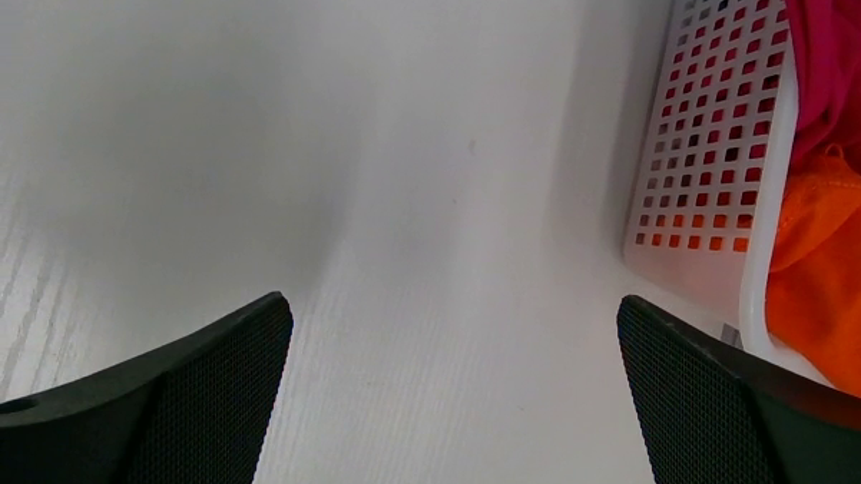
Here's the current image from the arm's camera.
Is the white basket near (709, 139) on the left or right of the gripper as seen in the photo?
right
If the end effector travels 200 mm straight along where it's pointed, does it stop short of the white basket near (709, 139)? Return a boolean.
false
